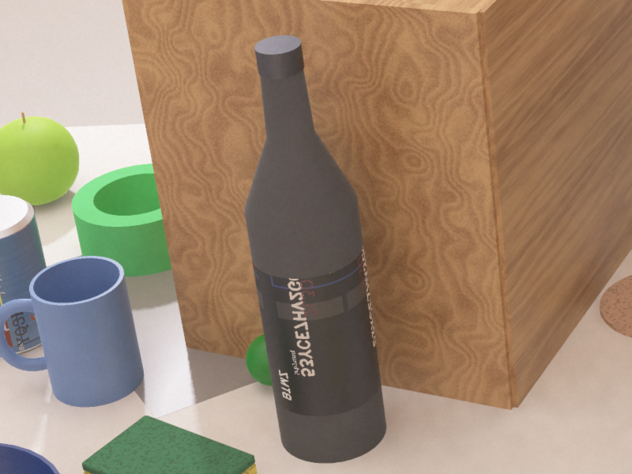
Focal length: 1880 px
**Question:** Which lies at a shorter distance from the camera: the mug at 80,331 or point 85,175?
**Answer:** The mug at 80,331.

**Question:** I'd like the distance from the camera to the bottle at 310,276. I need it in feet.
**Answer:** 4 ft.

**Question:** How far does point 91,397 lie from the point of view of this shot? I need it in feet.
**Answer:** 5 ft.

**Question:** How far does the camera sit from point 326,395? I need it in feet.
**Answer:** 4 ft.

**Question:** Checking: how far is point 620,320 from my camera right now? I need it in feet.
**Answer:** 5 ft.

